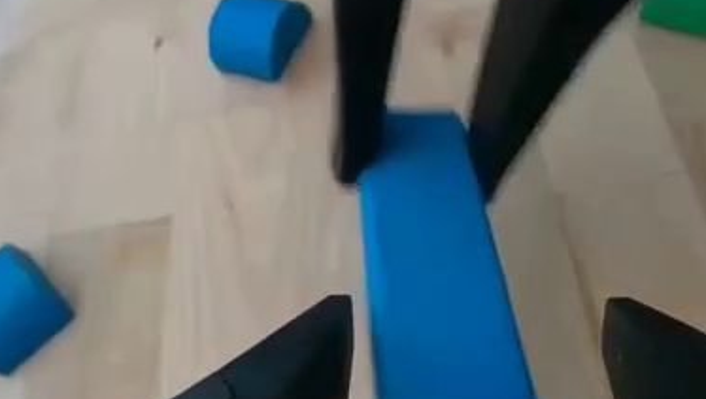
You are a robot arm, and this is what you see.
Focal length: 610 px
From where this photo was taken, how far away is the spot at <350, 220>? The camera is 220 mm from the spot at <350, 220>.
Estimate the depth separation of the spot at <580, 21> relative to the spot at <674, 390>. 33 mm behind.
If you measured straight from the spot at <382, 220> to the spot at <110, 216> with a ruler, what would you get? roughly 161 mm
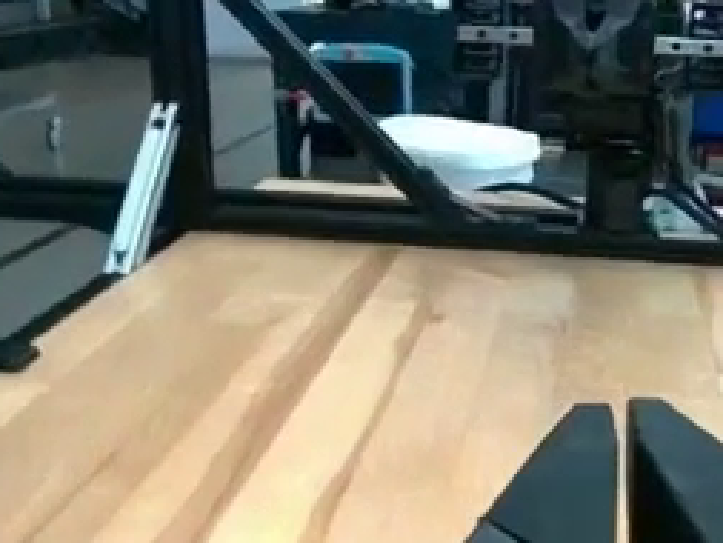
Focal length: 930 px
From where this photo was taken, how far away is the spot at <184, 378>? The camera is 542 mm from the spot at <184, 378>.
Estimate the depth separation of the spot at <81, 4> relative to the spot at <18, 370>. 308 mm behind.
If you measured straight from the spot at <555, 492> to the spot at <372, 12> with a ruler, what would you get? roughly 2711 mm
